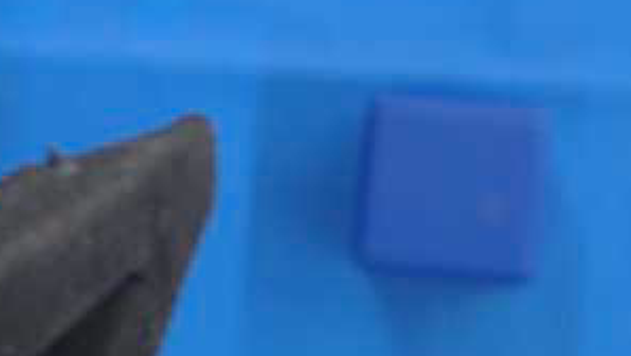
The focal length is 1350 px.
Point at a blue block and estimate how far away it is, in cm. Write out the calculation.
Location: (447, 187)
Edges: (357, 181), (547, 192)
Size in the image = √((547 - 357)² + (192 - 181)²) = 190 px
Actual size ≈ 4.1 cm
Distance from the camera = focal length · actual size / size in the image = 1350 · 4.1 / 190 = 29.1 cm
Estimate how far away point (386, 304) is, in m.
0.33
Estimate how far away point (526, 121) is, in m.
0.29
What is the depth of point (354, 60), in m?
0.33
